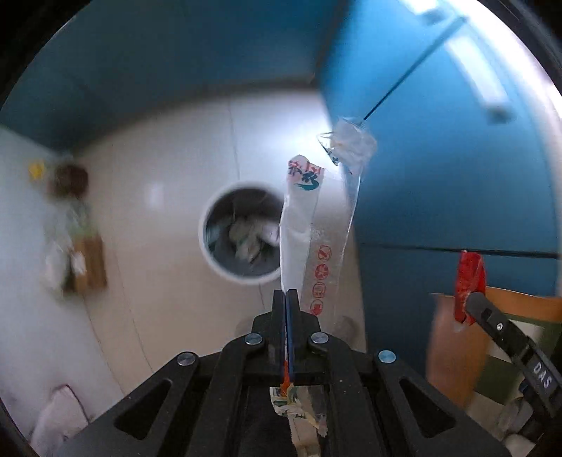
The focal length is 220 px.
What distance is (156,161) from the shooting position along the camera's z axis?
693mm

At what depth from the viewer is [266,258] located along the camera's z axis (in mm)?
633

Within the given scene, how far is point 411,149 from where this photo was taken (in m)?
0.329

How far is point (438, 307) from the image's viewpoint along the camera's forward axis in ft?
0.968

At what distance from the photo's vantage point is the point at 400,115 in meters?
0.325

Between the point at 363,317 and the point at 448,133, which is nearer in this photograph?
the point at 448,133

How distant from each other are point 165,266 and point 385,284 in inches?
28.74

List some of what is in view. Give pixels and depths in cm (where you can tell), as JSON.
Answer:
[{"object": "bin", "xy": [211, 253], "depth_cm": 49.0}, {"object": "clear wrapper", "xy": [302, 225]}]

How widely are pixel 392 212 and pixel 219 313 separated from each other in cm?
64.9

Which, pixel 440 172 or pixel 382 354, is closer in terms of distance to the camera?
pixel 382 354

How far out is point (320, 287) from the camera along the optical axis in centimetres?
13.8

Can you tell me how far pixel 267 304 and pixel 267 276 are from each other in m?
0.289

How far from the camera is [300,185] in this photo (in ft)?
0.468

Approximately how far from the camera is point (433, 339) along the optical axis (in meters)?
0.292

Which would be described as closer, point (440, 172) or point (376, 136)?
point (440, 172)

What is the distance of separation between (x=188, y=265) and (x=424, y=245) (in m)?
0.715

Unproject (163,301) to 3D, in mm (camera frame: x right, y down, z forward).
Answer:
(-450, 235, 698)

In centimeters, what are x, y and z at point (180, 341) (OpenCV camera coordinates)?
(-40.2, 40.2, 70.4)
